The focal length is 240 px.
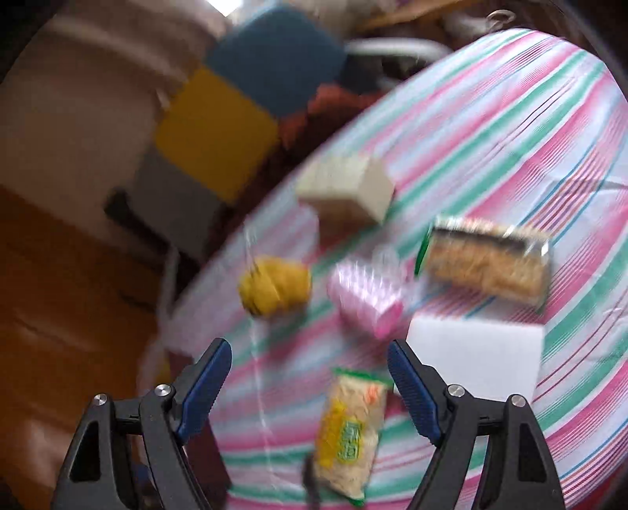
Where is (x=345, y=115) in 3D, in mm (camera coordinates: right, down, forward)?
(61, -266, 342)

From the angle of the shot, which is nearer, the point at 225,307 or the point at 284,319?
the point at 284,319

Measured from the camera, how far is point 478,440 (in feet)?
0.32

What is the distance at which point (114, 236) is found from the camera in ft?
3.94

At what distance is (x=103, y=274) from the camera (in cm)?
107.7

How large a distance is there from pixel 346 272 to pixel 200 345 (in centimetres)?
34.1

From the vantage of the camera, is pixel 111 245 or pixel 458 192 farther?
pixel 111 245

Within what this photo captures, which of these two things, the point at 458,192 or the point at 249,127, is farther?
the point at 249,127

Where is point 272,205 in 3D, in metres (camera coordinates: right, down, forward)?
(-0.062, -0.114, 0.394)

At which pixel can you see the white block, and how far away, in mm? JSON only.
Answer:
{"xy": [475, 357], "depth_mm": 112}

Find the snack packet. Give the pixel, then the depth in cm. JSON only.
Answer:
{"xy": [349, 427], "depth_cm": 14.8}

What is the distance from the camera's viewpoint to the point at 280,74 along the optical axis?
61.1cm

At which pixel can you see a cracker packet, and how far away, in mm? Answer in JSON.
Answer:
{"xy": [487, 263], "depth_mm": 123}

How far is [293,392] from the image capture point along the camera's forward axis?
220 millimetres

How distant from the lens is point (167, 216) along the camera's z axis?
37.48 inches

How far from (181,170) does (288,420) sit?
3.170 feet

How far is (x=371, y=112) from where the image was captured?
307 millimetres

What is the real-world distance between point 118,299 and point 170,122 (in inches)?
40.42

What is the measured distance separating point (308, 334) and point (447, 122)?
0.942 feet

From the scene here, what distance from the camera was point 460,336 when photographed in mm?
124
